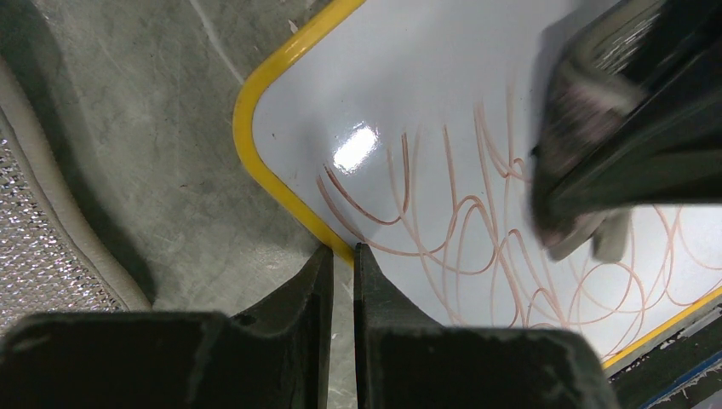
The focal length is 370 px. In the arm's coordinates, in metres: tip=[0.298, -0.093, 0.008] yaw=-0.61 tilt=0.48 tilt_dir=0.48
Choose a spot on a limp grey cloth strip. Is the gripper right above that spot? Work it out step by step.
Limp grey cloth strip: at (61, 273)
Going straight down, the gripper lands at: (343, 245)
Gap right in the image ≈ -0.093 m
Gap up in the image ≈ 0.012 m, ignoring height (the point only appears below the landing spot because of the viewpoint)
Image right, in the arm's axes = (cos(yaw), sin(yaw)) = (cos(-0.61), sin(-0.61)) = (0.820, -0.573)
Image up, in the arm's axes = (-sin(yaw), cos(yaw)) = (0.573, 0.820)
Move = gap right · image right + gap up · image up = -0.093 · (0.820, -0.573) + 0.012 · (0.573, 0.820) = (-0.069, 0.063) m
Goal = tip + move = (0.298, -0.093) + (-0.069, 0.063) = (0.229, -0.030) m
Length of the move = √((-0.069)² + 0.063²) = 0.093 m
Lined up (within 0.02 m)? 0.093 ≥ 0.02, so no
